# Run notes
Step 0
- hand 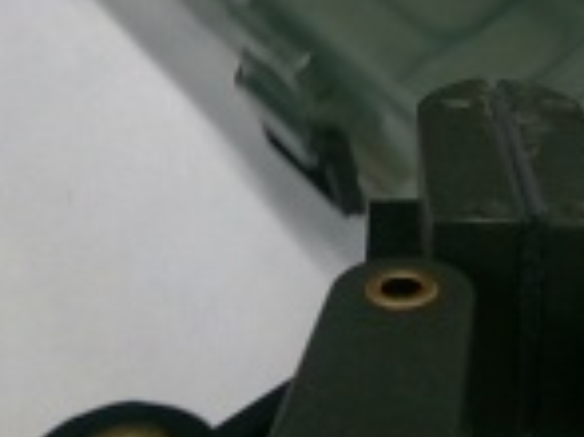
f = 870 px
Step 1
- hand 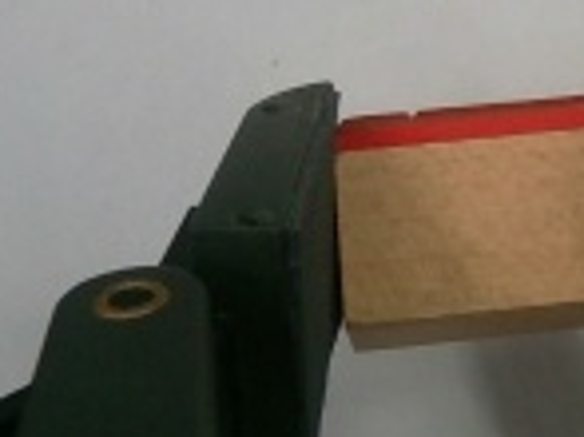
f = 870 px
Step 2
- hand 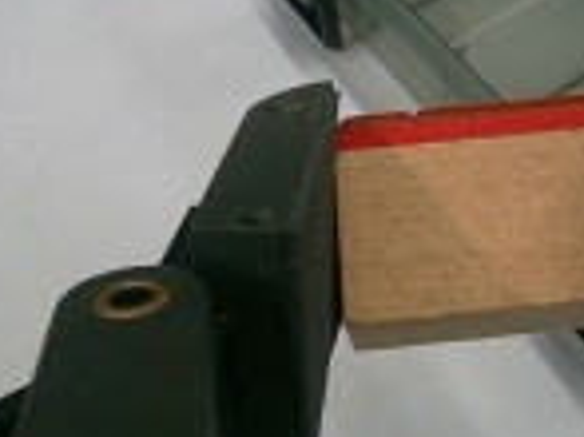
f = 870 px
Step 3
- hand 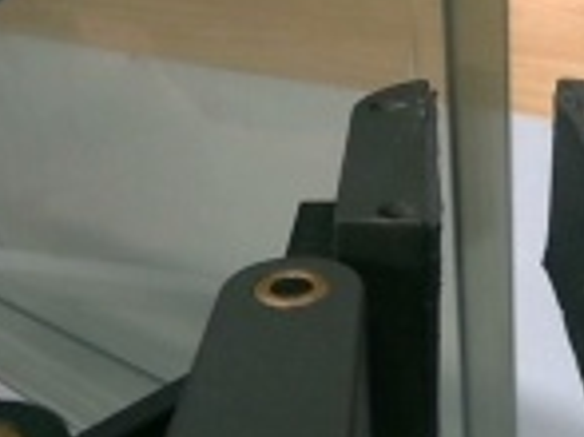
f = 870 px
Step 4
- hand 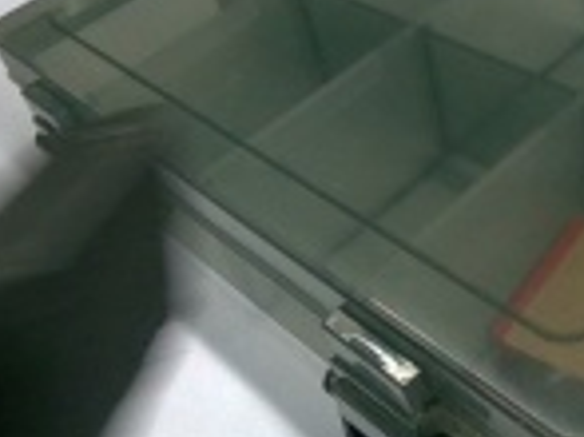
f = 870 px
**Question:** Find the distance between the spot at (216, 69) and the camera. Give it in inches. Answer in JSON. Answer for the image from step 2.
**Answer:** {"result_in": 9.5}

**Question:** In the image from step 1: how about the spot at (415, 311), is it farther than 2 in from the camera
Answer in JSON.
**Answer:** {"result": true}

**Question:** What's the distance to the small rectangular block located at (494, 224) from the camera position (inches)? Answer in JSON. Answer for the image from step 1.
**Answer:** {"result_in": 3.7}

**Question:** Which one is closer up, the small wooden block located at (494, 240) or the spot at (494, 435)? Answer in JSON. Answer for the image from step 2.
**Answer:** {"result": "small wooden block located at (494, 240)"}

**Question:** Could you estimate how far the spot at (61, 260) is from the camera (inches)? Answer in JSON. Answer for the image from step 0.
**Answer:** {"result_in": 7.2}

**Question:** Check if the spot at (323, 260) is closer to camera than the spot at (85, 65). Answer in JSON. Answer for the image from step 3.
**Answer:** {"result": true}

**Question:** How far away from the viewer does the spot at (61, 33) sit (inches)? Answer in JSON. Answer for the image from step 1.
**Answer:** {"result_in": 6.6}

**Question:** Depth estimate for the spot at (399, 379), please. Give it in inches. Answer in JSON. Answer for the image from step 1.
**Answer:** {"result_in": 5.1}

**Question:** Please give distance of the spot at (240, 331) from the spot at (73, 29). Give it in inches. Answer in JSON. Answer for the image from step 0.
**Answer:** {"result_in": 3.9}

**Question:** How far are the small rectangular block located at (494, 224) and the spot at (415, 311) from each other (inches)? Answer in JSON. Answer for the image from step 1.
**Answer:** {"result_in": 0.5}

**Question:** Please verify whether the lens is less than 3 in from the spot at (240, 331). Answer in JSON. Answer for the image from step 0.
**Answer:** {"result": false}

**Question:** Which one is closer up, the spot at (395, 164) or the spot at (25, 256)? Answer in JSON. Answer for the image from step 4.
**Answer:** {"result": "spot at (25, 256)"}

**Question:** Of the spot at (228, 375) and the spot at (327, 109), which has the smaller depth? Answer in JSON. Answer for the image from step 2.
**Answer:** {"result": "spot at (228, 375)"}

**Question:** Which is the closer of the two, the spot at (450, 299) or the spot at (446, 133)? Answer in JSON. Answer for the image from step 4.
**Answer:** {"result": "spot at (450, 299)"}

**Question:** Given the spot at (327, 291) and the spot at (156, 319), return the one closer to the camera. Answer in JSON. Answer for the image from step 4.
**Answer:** {"result": "spot at (156, 319)"}

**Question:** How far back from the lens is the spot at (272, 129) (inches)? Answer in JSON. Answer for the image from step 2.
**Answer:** {"result_in": 3.7}

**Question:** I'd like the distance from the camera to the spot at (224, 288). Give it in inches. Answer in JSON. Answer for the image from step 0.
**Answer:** {"result_in": 6.6}

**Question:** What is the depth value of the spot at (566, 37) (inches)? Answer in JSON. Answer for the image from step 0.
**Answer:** {"result_in": 4.8}

